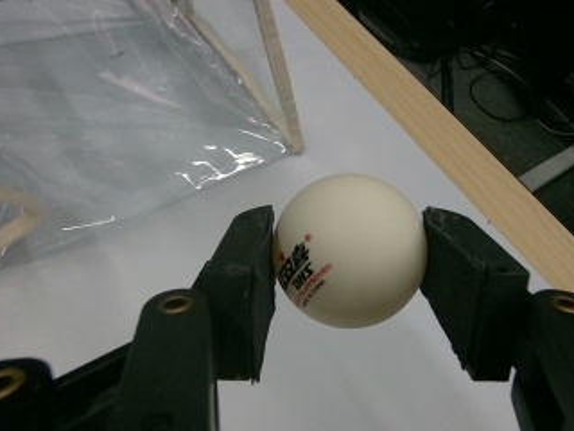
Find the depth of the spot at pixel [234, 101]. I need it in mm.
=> 358 millimetres.
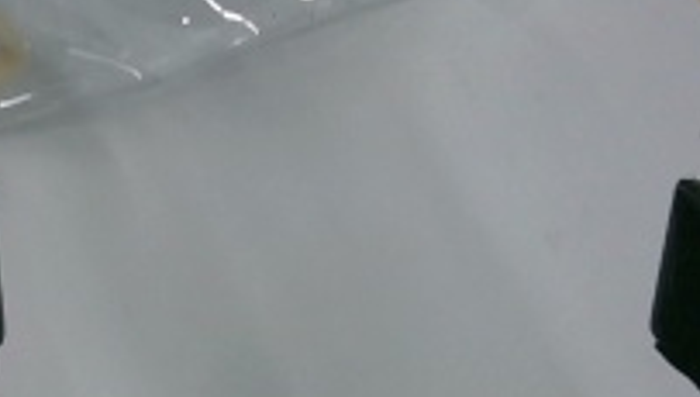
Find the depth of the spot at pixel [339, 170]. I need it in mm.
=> 283 millimetres.
